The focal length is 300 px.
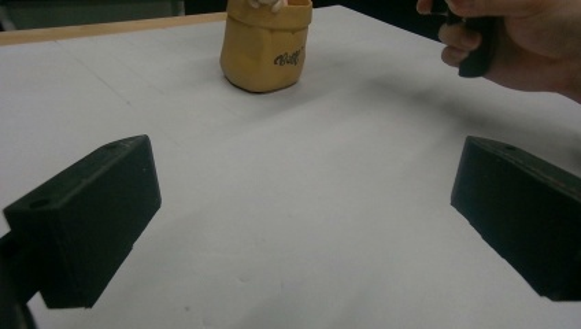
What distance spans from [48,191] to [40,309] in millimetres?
74

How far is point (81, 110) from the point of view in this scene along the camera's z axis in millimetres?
225

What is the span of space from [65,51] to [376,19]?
536 millimetres

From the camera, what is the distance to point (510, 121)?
1.080 feet

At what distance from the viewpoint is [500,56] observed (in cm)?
27.4

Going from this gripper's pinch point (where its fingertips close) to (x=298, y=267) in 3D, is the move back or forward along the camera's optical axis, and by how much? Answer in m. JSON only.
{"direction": "forward", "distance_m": 0.043}

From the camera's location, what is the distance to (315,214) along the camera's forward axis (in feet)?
0.59

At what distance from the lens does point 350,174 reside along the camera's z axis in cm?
21.4

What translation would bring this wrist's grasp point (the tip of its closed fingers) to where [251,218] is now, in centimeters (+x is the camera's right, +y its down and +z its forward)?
(-2.7, 3.6, 6.3)

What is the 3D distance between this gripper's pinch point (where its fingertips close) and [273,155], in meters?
0.11

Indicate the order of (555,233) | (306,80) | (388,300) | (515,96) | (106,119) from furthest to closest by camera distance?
1. (515,96)
2. (306,80)
3. (106,119)
4. (388,300)
5. (555,233)

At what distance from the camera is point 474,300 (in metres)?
0.15

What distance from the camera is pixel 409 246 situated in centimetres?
17.2

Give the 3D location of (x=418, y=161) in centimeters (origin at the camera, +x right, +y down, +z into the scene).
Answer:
(10.3, -0.3, 24.0)

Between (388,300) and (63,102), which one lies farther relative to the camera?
(63,102)

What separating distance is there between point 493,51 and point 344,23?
0.32m

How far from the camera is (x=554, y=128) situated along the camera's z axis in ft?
1.09

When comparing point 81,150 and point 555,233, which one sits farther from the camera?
point 81,150

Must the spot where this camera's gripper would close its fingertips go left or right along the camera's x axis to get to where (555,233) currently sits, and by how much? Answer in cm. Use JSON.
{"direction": "right", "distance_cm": 5.2}

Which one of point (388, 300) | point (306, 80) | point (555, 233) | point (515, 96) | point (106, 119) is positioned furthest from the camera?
point (515, 96)

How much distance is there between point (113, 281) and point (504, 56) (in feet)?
1.13

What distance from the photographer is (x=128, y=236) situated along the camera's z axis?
0.236 ft

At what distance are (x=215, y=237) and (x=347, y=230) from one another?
75mm

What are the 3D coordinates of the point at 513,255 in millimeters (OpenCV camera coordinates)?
(55, 22, 73)

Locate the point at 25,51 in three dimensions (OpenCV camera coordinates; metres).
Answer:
(-0.253, -0.108, 0.282)

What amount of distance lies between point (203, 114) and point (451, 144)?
220 millimetres

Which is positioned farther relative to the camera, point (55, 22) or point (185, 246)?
point (55, 22)
